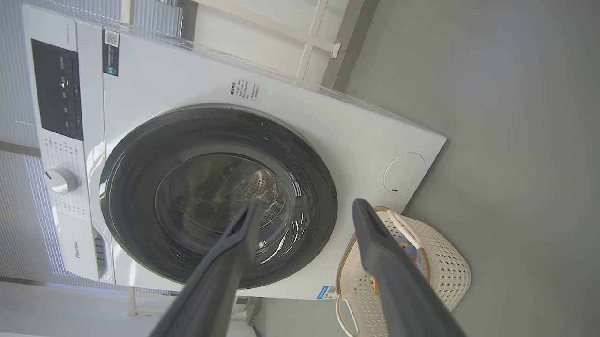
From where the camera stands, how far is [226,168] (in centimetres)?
51.2

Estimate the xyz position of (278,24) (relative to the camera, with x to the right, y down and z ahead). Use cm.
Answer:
(-9.0, -66.5, 107.8)

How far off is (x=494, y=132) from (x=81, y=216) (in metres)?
0.85

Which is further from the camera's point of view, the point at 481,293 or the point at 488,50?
the point at 488,50

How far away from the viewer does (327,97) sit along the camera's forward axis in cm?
43.8

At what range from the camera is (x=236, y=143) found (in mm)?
413

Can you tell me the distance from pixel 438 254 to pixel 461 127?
298mm

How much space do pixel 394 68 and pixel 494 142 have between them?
49.3cm

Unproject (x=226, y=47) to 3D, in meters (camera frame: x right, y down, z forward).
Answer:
(-0.334, -0.562, 1.096)

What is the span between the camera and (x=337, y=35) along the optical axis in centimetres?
119.6

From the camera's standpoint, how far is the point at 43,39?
1.098 ft

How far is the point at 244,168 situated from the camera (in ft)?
1.71

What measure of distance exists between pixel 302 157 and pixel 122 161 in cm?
30.7

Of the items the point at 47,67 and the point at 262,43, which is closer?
the point at 47,67

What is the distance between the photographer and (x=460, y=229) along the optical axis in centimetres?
47.2

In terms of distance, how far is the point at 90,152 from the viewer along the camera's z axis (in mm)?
420

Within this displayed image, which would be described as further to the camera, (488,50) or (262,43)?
(262,43)

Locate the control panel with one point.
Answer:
(56,88)
